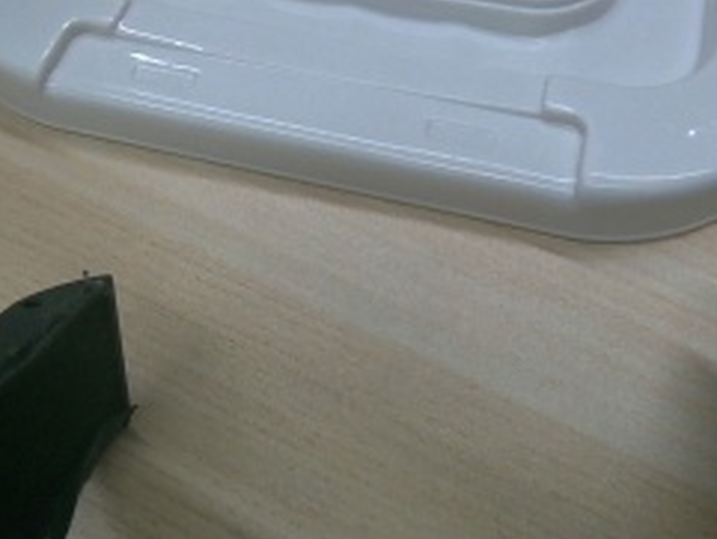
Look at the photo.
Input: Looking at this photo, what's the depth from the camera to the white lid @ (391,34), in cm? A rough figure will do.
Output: The camera is 12 centimetres from the white lid @ (391,34).
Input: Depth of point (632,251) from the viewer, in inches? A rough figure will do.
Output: Roughly 4 inches from the viewpoint.
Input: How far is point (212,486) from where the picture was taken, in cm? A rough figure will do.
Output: 9 centimetres from the camera.
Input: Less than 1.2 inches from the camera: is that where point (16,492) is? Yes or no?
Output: No
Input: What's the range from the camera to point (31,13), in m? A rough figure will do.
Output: Looks like 0.12 metres.
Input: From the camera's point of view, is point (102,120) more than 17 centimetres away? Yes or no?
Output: No
